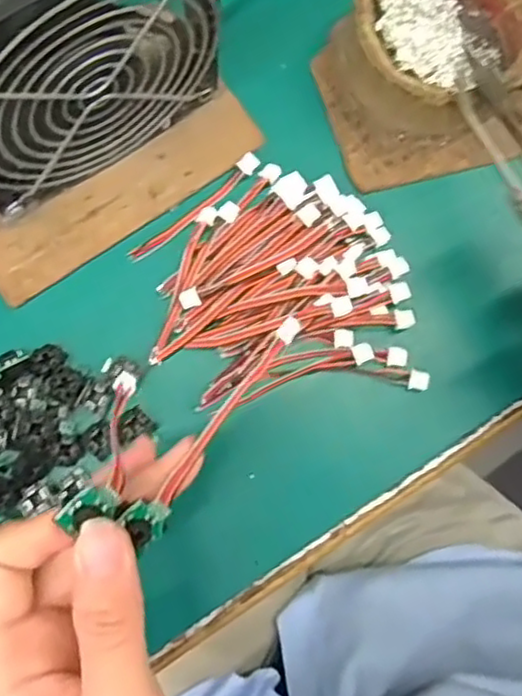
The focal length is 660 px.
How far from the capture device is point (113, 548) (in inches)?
7.45

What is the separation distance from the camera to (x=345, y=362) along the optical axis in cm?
29.4

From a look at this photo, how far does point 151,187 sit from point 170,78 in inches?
2.12

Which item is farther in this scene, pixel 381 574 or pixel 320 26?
pixel 381 574

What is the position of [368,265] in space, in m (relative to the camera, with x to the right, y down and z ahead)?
(0.048, -0.038, 0.301)

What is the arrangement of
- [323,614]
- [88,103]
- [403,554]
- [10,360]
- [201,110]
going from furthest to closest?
[403,554]
[323,614]
[201,110]
[10,360]
[88,103]

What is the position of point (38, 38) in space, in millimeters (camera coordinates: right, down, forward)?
(-74, -102, 202)

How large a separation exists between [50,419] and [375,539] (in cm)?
25.9

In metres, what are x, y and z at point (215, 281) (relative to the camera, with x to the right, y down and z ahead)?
(-0.021, -0.031, 0.293)

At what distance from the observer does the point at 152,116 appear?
0.943ft

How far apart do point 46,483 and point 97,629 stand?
0.105 m

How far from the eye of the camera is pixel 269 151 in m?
0.309

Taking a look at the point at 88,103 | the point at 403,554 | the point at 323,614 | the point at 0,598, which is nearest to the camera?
the point at 0,598

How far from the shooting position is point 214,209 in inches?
11.82

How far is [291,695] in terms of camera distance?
0.382 metres

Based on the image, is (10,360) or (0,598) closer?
(0,598)

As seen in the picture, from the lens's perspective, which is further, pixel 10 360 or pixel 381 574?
pixel 381 574

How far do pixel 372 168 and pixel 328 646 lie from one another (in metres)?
0.268

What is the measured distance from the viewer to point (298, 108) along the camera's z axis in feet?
1.035

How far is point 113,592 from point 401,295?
0.572 ft

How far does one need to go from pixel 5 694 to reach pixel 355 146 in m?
0.257

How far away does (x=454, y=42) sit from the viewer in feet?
1.046

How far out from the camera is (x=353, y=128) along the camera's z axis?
0.314 m
